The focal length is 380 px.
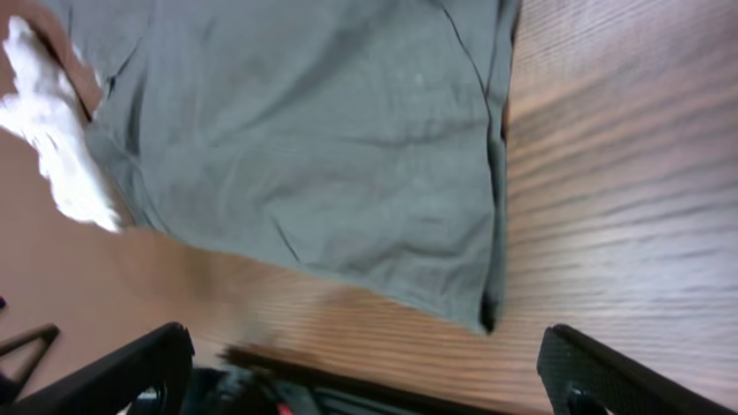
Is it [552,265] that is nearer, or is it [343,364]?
[552,265]

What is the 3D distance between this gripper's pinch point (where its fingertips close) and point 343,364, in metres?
0.305

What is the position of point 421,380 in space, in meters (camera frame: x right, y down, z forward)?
(0.046, 0.144, 0.306)

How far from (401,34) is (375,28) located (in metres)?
0.018

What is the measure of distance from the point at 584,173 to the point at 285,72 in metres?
0.199

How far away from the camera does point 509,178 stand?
195 mm

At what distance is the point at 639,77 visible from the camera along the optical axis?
0.146 meters

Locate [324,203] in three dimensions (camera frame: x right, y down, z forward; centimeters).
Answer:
(-3.2, -0.2, 29.3)

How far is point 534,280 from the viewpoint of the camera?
208 millimetres

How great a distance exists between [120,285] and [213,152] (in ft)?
2.215

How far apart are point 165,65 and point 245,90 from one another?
120 millimetres

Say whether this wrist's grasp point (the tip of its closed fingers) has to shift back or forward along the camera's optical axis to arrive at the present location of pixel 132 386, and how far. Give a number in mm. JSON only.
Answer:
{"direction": "back", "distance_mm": 23}

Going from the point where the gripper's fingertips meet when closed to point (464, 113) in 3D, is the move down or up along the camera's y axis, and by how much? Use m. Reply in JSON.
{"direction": "up", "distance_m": 0.083}

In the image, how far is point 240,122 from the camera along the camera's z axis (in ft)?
1.047

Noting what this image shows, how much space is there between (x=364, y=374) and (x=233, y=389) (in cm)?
18.3

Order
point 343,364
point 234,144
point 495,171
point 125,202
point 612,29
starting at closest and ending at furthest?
point 612,29
point 495,171
point 234,144
point 343,364
point 125,202

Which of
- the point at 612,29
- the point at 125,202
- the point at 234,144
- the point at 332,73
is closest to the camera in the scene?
the point at 612,29

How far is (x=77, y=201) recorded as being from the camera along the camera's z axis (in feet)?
1.947

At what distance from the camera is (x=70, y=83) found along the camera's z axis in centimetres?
53.3

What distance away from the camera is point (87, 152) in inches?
21.40

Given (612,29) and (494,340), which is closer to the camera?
(612,29)

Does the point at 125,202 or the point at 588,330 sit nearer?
the point at 588,330

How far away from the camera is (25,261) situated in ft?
2.634

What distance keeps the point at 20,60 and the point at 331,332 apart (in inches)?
22.43

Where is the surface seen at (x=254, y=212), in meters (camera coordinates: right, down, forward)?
(-0.108, 0.007, 0.363)

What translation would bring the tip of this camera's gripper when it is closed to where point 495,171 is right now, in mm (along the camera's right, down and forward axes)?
(69, -53, 103)

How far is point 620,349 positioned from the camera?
0.633ft
